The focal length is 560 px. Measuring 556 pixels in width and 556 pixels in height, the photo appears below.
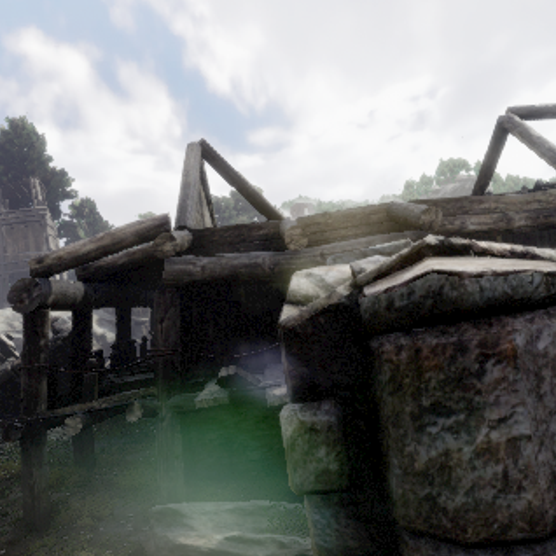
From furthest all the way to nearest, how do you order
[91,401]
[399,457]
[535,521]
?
[91,401], [399,457], [535,521]

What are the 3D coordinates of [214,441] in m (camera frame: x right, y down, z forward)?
(-1.29, 3.39, 11.26)

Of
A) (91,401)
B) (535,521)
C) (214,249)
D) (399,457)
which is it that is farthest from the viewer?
(214,249)

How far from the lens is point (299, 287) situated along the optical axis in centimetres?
224

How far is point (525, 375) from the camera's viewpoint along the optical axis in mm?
1491

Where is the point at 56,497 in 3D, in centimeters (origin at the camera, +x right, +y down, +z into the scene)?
(-427, 428, 1062)

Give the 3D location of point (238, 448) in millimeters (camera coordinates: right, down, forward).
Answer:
(-792, 3536, 11262)

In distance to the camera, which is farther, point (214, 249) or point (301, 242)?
point (214, 249)

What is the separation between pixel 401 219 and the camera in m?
10.6

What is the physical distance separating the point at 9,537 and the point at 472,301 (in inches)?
393

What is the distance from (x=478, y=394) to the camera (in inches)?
59.4

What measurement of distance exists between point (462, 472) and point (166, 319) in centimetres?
821

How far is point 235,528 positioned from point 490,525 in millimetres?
7365

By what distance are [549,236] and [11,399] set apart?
49.4 feet

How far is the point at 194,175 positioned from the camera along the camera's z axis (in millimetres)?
14631

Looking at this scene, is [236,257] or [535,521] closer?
[535,521]

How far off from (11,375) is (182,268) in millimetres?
9763

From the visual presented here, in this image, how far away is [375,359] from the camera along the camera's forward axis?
1.80 meters

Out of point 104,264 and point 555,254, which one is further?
point 104,264

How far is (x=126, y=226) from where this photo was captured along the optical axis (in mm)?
9798

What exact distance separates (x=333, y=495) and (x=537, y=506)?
2.32 ft

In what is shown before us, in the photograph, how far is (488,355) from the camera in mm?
1517

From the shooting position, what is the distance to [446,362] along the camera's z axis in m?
1.55
